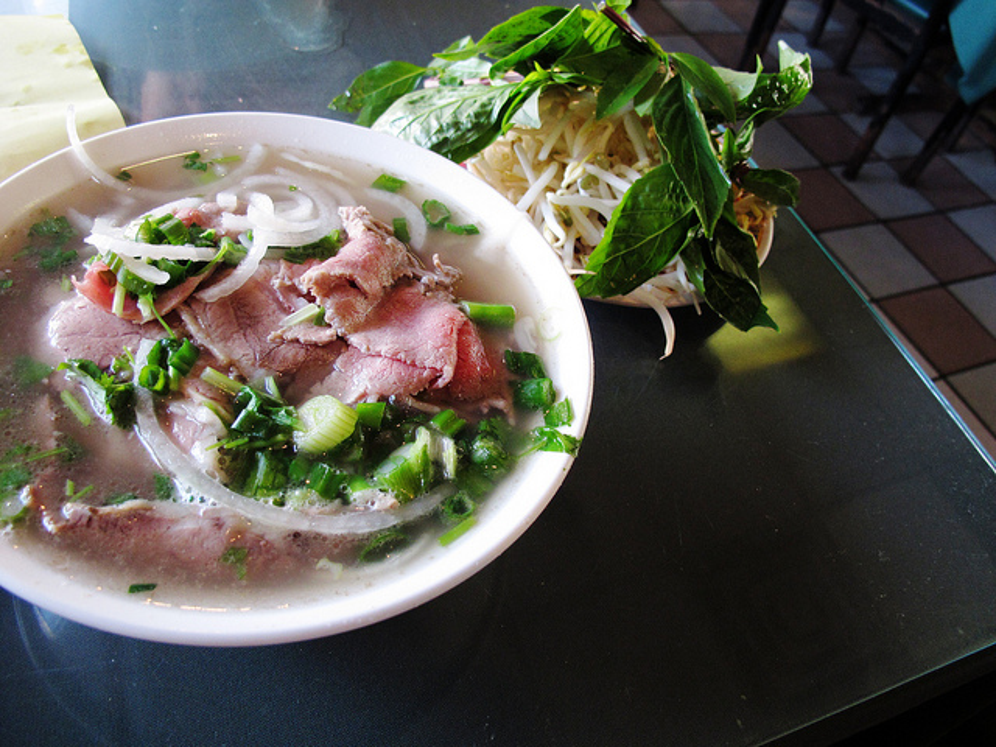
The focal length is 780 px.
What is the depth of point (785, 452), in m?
0.333
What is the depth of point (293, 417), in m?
0.263
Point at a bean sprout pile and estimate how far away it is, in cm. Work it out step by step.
Pixel: (592, 185)
Opposite edges: (511, 129), (763, 248)
Size in the image = √((763 - 511)² + (248 - 129)²) = 279 px
Actual size ≈ 14.4 cm
Depth = focal length · actual size / size in the image = 780 · 14.4 / 279 = 40.3 cm
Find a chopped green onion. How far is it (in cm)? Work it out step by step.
Pixel: (406, 469)
Opposite edges: (392, 492), (428, 431)
Size in the image = √((428 - 392)² + (492 - 431)²) = 71 px
Actual size ≈ 2.3 cm
Depth = focal length · actual size / size in the image = 780 · 2.3 / 71 = 25.3 cm
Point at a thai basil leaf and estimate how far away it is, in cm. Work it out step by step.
Pixel: (691, 150)
Opposite edges: (666, 83), (711, 234)
Size in the image = √((711 - 666)² + (234 - 83)²) = 158 px
Actual size ≈ 6.5 cm
Depth = focal length · actual size / size in the image = 780 · 6.5 / 158 = 32.1 cm
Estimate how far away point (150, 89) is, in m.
0.408
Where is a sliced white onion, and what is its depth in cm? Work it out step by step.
Pixel: (254, 506)
Opposite edges: (145, 447), (428, 512)
Size in the image = √((428 - 145)² + (512 - 447)²) = 290 px
Actual size ≈ 9.5 cm
Depth = focal length · actual size / size in the image = 780 · 9.5 / 290 = 25.6 cm
